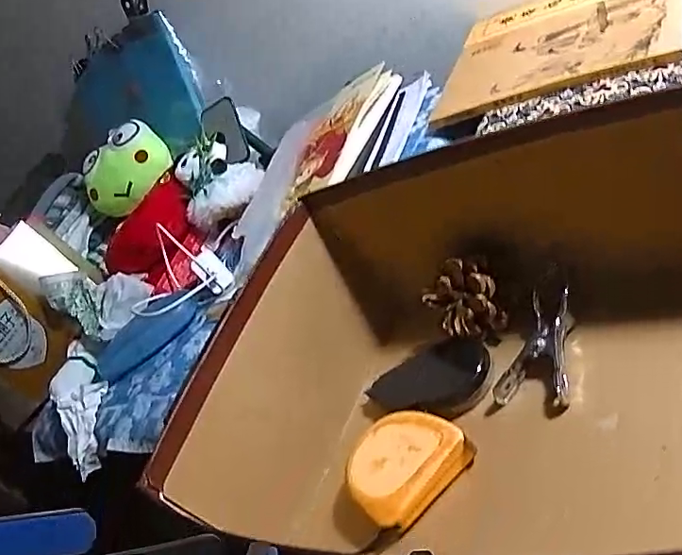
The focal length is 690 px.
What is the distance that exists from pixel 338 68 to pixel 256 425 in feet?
1.94

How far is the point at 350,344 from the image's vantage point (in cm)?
44.6

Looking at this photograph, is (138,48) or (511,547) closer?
(511,547)

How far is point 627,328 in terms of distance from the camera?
342 millimetres

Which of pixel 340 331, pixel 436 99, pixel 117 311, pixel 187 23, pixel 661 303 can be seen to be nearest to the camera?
pixel 661 303

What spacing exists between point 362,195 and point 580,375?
15.9 centimetres

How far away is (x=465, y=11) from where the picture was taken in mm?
729

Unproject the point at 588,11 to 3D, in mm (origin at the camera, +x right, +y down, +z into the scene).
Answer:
(225, -253, 595)

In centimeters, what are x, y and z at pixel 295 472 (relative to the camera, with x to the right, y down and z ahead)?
(-2.7, 11.3, 39.9)

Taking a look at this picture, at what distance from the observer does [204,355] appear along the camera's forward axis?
1.216 feet

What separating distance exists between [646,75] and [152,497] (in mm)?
454

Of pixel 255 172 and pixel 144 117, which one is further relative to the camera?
pixel 144 117

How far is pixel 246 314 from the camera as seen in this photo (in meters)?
0.39

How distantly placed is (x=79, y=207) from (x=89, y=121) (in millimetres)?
157

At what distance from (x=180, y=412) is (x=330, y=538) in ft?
0.36

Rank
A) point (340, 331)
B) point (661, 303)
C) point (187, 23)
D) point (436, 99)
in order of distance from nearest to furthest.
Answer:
point (661, 303)
point (340, 331)
point (436, 99)
point (187, 23)

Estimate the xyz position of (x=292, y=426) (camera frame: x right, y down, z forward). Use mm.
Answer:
(-28, 86, 402)

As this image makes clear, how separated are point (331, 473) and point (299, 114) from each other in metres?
0.61

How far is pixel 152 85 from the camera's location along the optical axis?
91.7 centimetres

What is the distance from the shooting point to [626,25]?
53.9cm

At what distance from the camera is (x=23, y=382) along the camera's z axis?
0.85 metres

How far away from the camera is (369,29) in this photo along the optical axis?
2.619 feet

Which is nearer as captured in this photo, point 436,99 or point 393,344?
point 393,344
